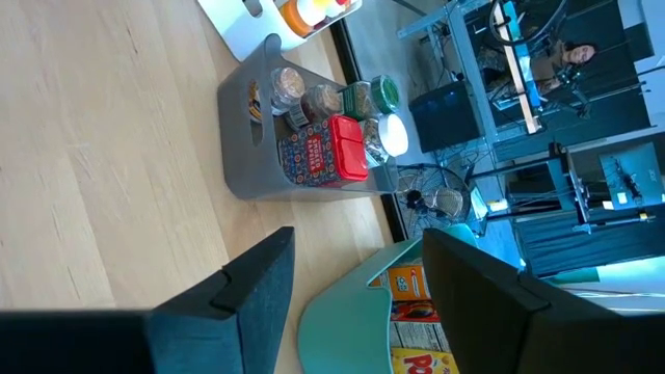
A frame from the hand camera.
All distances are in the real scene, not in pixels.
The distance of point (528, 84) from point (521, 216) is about 131 cm.
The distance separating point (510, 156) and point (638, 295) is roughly 225 cm.
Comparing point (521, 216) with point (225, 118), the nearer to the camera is point (225, 118).
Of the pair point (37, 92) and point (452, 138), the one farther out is point (452, 138).
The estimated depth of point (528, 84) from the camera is 263 cm.
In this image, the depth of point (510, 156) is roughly 334 cm.
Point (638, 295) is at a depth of 371 cm.
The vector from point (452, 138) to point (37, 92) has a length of 281 cm.
